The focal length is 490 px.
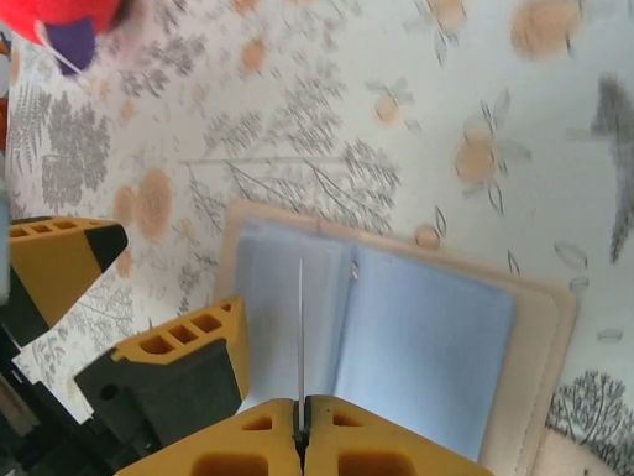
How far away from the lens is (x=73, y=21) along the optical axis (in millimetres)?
294

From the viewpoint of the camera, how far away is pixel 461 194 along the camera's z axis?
163mm

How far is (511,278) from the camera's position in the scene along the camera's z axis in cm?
15.1

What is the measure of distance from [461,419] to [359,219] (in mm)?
81

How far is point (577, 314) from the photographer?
138 millimetres

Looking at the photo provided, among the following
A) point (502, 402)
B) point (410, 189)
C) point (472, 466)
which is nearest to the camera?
point (472, 466)

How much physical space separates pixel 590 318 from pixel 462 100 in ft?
0.256

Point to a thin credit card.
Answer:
(294, 324)

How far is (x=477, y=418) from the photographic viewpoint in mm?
156

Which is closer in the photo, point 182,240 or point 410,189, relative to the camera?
point 410,189

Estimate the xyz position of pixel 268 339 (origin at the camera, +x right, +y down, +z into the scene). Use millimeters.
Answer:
(-23, 47, 227)

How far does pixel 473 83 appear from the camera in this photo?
0.161m

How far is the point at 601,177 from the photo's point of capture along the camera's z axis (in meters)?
0.135

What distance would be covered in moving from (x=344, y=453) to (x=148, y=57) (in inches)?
12.14

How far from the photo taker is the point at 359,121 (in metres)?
0.194

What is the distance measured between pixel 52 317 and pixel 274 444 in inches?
8.59

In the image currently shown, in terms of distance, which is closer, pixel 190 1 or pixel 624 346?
pixel 624 346

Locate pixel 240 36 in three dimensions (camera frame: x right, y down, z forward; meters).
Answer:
(-0.039, -0.103, 0.248)

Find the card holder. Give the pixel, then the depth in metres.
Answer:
(429, 335), 0.168 metres
